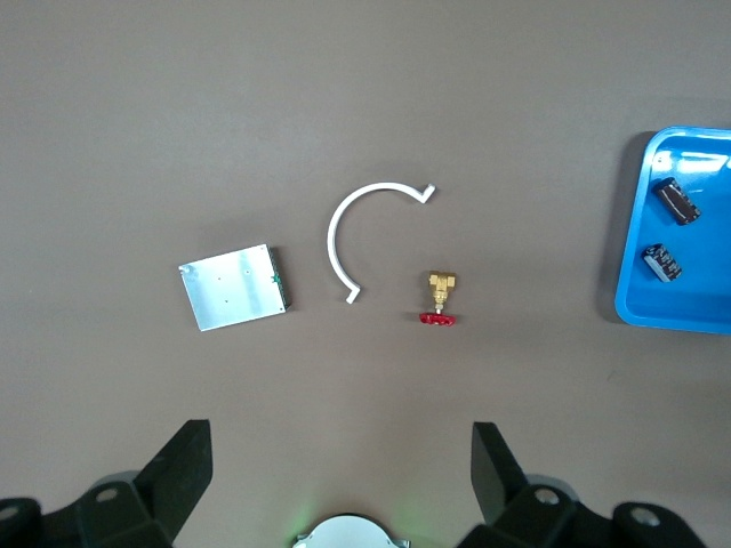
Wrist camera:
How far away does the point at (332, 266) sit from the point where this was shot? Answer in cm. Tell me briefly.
Depth: 64.2 cm.
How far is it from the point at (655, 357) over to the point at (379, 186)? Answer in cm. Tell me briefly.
My estimate is 47.4 cm.
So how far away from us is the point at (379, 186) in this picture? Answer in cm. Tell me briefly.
Roughly 60.9 cm from the viewpoint.
